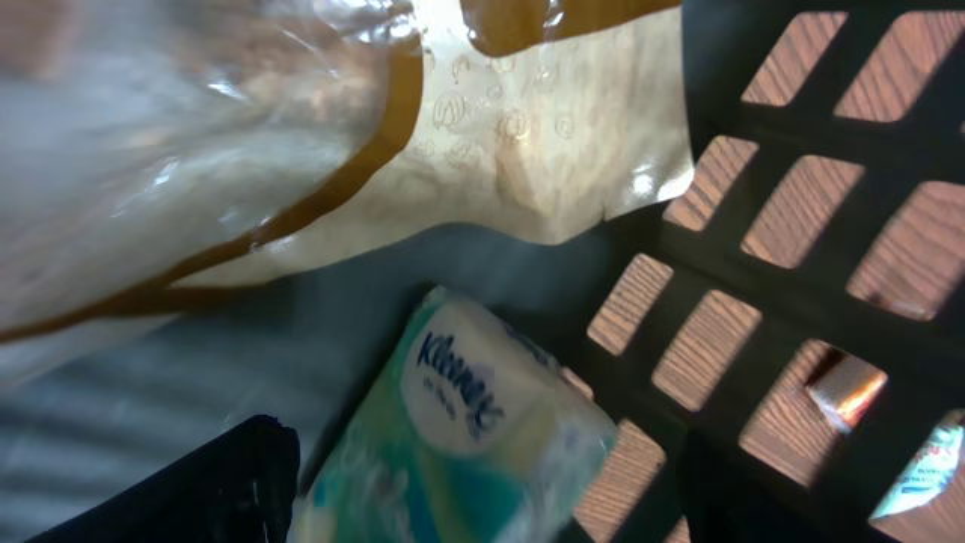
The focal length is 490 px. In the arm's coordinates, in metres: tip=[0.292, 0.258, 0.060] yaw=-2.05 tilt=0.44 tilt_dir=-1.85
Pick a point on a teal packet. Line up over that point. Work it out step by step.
Teal packet: pixel (463, 462)
Where the gripper would land: (473, 436)
Gap right in the image ≈ -0.003 m
Gap up in the image ≈ -0.006 m
Image right, in the arm's axes = (cos(yaw), sin(yaw)) = (cos(-2.05), sin(-2.05)) = (-0.461, -0.887)
Image up, in the arm's axes = (-sin(yaw), cos(yaw)) = (0.887, -0.461)
Move = gap right × image right + gap up × image up = -0.003 × (-0.461, -0.887) + (-0.006) × (0.887, -0.461) = (-0.004, 0.005) m
Goal = tip + move = (0.292, 0.258) + (-0.004, 0.005) = (0.288, 0.263) m
Length of the move = √((-0.004)² + 0.005²) = 0.006 m
Lined up to begin with (within 0.02 m)? 0.006 < 0.02, so yes
